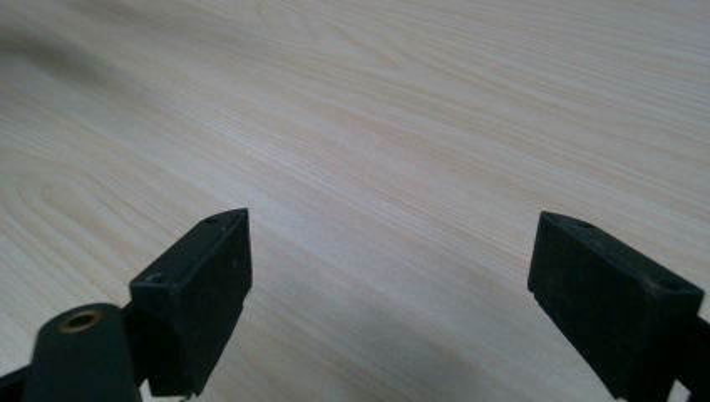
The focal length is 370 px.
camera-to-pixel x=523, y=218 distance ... 15.9 centimeters
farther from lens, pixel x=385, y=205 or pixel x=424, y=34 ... Pixel x=424, y=34
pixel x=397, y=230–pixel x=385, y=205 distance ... 1.4 centimeters
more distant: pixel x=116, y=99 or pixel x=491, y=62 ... Pixel x=491, y=62
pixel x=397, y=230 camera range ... 15.4 centimeters
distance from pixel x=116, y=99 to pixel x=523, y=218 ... 21.5 centimeters
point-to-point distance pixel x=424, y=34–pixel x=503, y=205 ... 14.0 centimeters
